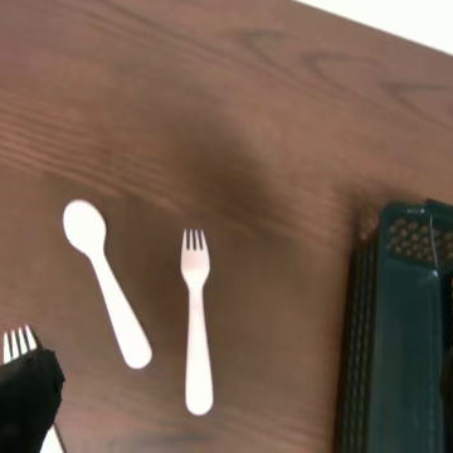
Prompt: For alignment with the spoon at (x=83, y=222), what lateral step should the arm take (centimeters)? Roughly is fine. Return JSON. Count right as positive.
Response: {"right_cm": -15}

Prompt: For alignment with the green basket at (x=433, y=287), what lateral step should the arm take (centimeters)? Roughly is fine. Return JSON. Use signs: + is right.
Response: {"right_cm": 19}

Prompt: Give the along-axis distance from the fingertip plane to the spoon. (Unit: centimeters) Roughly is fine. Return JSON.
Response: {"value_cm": 26}

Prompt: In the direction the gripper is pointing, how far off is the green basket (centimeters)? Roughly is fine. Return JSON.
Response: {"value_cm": 28}

